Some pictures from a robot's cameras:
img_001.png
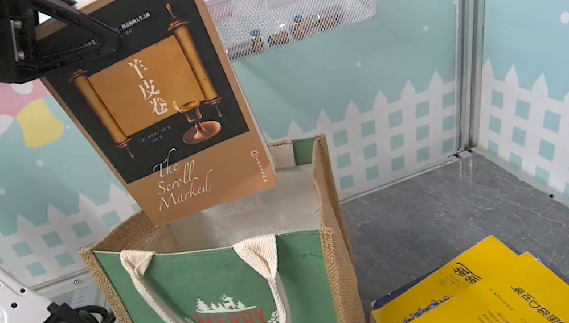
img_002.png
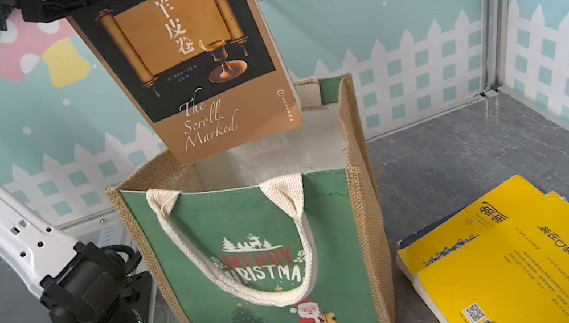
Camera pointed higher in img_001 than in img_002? yes
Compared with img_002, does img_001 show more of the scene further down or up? up
